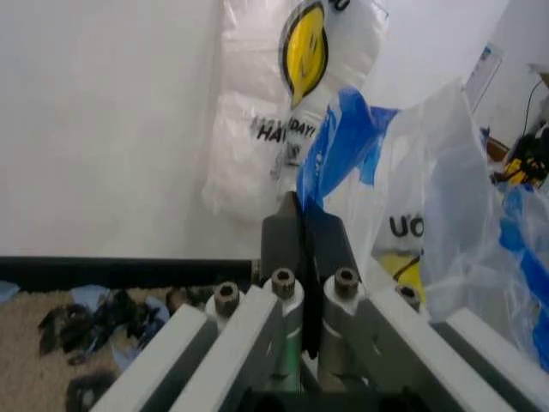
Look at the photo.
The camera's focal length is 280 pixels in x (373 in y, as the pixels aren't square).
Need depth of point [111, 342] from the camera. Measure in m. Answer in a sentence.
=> The depth is 0.417 m.
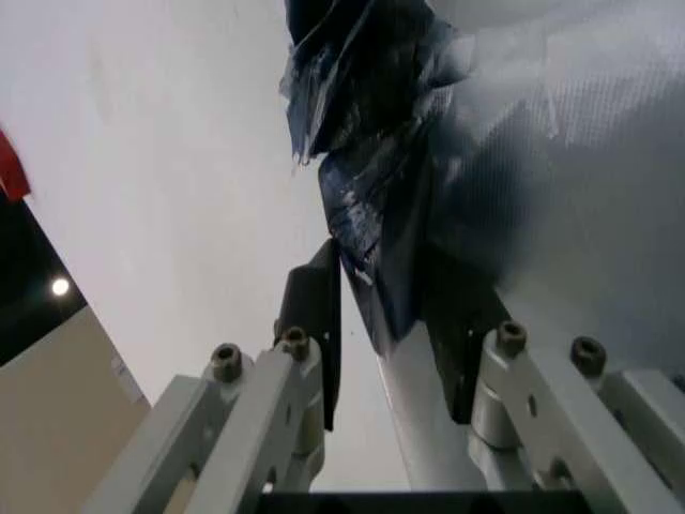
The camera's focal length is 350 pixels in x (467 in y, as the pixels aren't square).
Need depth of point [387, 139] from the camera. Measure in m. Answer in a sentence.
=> The depth is 0.121 m.
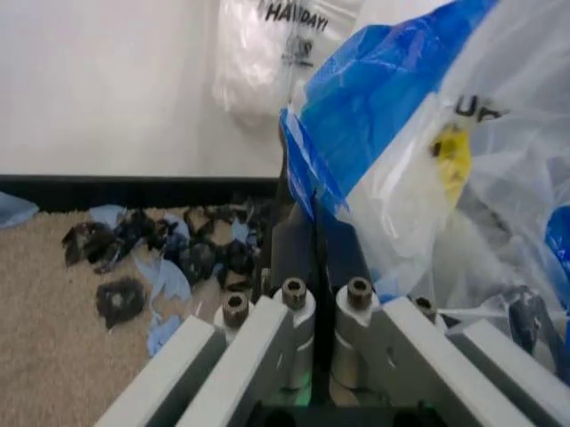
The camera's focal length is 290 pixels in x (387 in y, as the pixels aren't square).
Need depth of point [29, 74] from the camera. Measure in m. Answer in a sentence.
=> The depth is 0.354 m.
